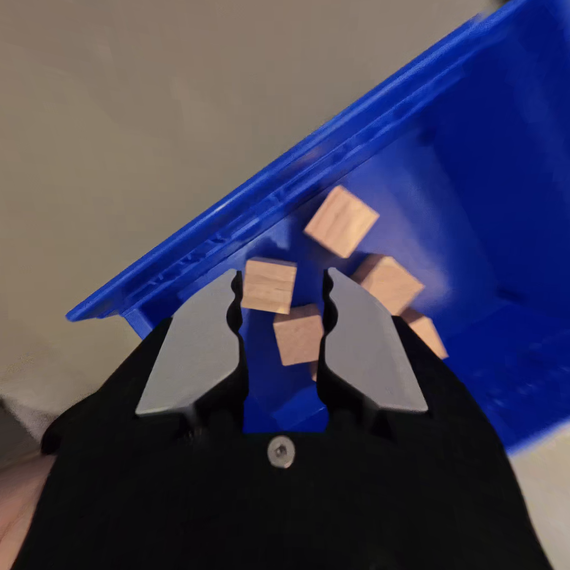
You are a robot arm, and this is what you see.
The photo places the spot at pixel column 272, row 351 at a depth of 9.5 inches.
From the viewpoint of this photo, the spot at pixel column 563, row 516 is 10.7 inches away.
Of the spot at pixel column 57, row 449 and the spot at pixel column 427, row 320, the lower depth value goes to the spot at pixel column 427, row 320.
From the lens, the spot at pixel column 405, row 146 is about 7.9 inches away.
